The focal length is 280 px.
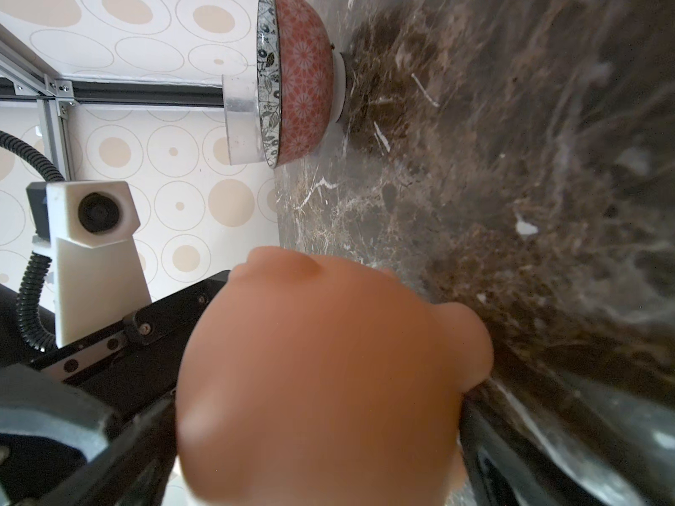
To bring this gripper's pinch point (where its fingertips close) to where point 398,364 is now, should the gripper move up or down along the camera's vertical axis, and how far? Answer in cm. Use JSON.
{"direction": "up", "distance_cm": 1.9}

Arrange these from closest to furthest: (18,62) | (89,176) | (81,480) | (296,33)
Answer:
(81,480) < (296,33) < (18,62) < (89,176)

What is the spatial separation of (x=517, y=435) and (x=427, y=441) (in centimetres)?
2.3

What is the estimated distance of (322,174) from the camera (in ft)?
0.95

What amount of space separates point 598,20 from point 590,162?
1.27 inches

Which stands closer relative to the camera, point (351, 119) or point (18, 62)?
point (351, 119)

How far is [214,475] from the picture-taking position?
73 millimetres

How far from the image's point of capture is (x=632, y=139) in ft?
0.23

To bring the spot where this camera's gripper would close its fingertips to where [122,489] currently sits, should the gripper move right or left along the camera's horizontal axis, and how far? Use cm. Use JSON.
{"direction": "left", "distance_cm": 4.7}

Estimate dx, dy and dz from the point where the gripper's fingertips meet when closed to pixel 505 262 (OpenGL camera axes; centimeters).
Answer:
(6.6, 4.7, -1.0)

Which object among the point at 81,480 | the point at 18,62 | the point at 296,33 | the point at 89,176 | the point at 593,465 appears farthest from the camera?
the point at 89,176

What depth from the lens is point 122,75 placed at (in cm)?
51.6

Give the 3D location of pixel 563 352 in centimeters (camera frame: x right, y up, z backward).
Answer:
(6.8, -2.8, -9.0)

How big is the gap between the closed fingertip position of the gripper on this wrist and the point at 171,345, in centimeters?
12.7

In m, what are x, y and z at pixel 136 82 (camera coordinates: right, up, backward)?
(-0.405, 0.321, -0.541)

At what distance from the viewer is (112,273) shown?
16.0 centimetres

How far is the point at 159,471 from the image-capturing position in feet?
0.27

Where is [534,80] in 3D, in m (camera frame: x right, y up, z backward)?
(0.059, 0.049, -0.090)

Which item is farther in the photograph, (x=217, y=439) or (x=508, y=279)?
(x=508, y=279)

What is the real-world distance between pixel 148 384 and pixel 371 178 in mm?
182

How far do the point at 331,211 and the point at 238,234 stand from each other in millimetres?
453

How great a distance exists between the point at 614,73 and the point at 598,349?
0.215ft

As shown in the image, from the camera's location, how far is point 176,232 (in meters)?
0.62

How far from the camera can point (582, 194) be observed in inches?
3.21

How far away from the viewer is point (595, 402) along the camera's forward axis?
8.4 centimetres

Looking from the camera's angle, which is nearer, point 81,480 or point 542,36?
point 81,480

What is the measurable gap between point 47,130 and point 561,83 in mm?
761
